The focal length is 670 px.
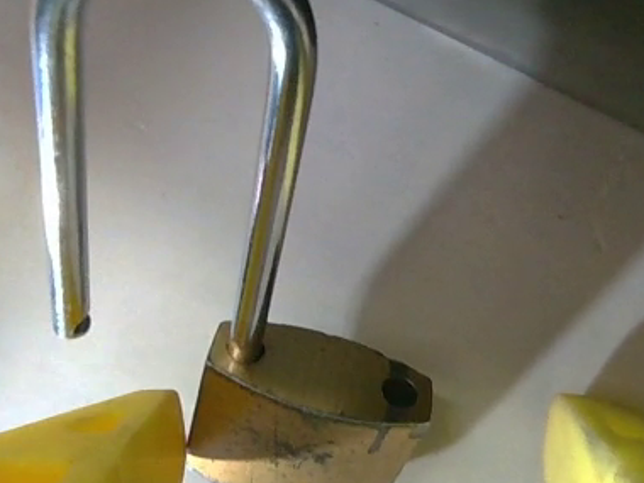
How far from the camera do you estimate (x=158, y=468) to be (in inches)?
3.47

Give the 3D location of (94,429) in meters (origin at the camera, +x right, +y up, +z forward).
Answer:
(-0.027, -0.022, 0.083)

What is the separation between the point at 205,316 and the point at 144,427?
37 mm

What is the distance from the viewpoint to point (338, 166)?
4.15 inches

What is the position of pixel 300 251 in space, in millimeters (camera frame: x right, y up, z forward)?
(-3, -2, 110)

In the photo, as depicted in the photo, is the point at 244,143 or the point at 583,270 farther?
the point at 244,143

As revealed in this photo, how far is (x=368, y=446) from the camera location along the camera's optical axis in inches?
3.44

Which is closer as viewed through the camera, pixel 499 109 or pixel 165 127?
pixel 499 109

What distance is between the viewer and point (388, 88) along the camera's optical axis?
101 mm

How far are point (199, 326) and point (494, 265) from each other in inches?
2.07

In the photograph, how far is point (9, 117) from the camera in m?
0.133

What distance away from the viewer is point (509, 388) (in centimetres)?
9.8

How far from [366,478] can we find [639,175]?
0.181ft

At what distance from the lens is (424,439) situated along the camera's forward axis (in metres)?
0.104

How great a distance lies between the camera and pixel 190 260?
119 mm

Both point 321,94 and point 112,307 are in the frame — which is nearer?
point 321,94

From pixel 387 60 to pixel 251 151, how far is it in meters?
0.028
